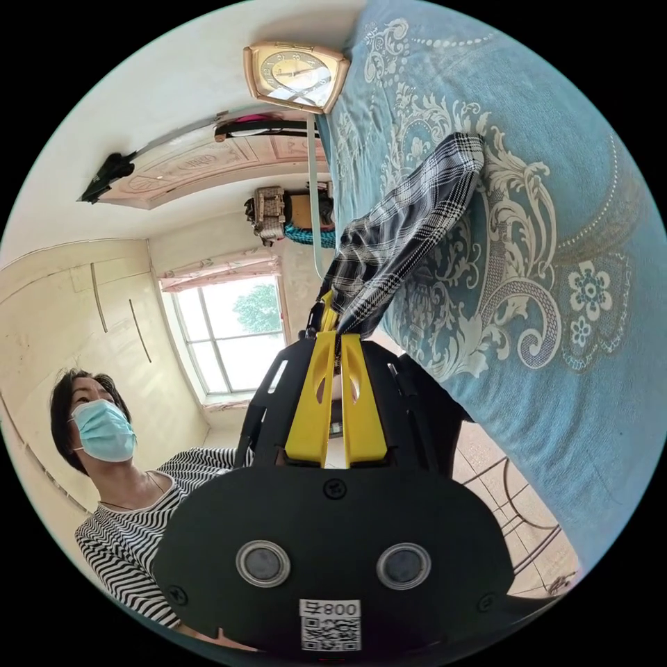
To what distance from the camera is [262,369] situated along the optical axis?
4209mm

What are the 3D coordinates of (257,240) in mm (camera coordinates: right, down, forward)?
(-1370, -1759, 3000)

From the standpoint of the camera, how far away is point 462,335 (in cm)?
23.5

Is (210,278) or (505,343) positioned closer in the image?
(505,343)

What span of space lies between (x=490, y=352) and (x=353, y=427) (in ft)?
0.702

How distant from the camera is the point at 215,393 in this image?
443.7 centimetres

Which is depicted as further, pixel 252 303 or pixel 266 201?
pixel 252 303

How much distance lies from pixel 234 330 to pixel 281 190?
9.466ft

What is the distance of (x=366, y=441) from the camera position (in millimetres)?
64

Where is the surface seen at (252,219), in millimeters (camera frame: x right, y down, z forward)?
(-1098, -1601, 2152)

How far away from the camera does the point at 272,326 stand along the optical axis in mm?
3895

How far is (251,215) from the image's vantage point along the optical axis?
2.132 meters

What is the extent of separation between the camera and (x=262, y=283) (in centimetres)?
348.8

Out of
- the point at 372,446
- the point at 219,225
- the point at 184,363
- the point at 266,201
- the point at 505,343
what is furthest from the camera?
the point at 184,363

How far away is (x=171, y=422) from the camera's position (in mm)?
2955

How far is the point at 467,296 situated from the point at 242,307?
403.3 cm

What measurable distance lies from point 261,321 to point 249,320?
0.886 feet

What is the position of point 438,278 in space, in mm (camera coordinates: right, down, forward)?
(158, -94, 267)

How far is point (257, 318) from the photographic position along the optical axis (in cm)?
378.2

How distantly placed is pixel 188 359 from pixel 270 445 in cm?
507.4

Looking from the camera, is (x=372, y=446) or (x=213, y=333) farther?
(x=213, y=333)

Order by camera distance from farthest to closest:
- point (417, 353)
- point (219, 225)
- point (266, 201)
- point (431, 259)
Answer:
1. point (219, 225)
2. point (266, 201)
3. point (417, 353)
4. point (431, 259)

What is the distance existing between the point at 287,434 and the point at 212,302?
4.323 meters
